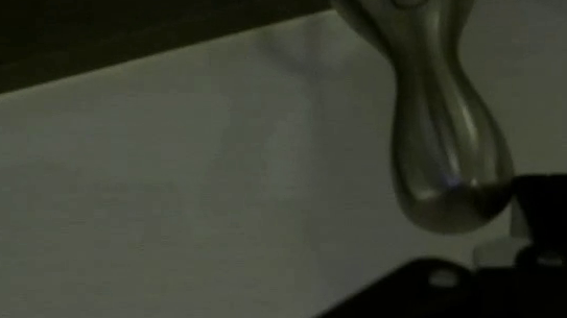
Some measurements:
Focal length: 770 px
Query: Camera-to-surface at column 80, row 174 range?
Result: 36cm
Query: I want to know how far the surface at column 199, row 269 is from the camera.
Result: 34cm
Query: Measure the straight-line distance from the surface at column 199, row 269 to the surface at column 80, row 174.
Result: 7cm
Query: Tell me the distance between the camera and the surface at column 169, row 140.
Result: 35cm
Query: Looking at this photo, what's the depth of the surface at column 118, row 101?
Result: 36cm
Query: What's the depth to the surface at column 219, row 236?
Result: 34cm
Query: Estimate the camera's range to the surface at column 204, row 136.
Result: 35cm
